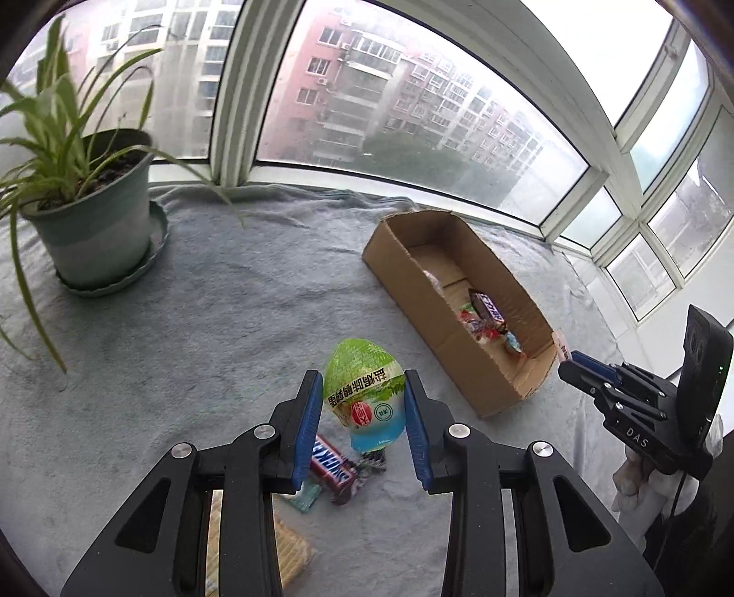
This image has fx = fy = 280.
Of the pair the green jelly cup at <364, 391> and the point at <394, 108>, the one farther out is the point at <394, 108>.
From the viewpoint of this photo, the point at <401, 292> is 31 centimetres away.
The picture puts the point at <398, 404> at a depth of 11 centimetres.
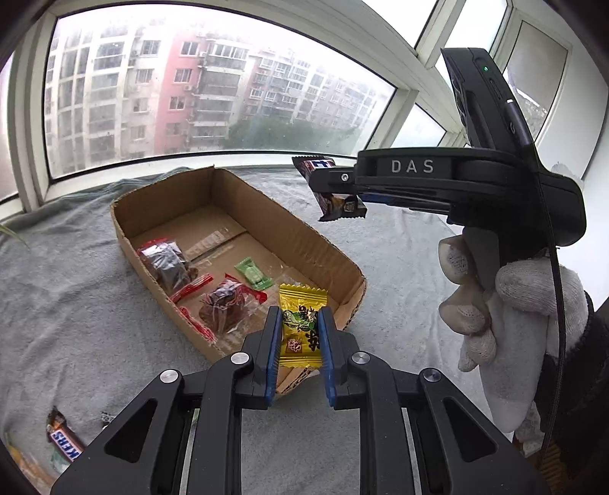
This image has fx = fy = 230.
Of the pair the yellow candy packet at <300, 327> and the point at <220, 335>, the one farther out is the point at <220, 335>.
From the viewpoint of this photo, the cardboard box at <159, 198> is 25 centimetres away.
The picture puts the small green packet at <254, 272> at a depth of 27 centimetres.
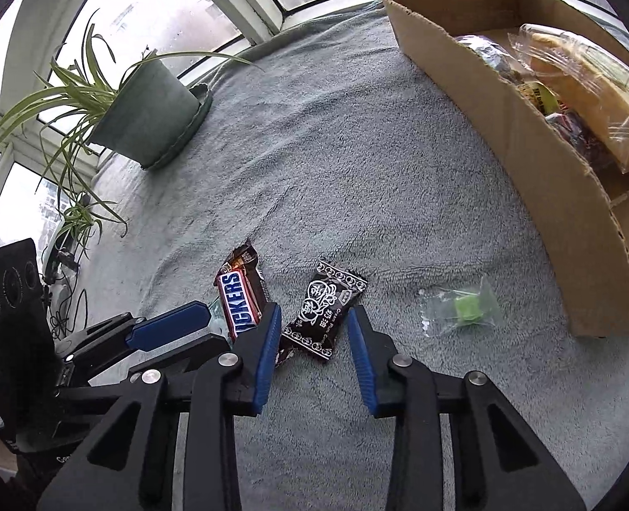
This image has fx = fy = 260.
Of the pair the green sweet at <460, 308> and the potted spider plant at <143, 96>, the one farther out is the potted spider plant.
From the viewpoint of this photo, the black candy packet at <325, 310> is 13 centimetres away.
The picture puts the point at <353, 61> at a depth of 18 centimetres.
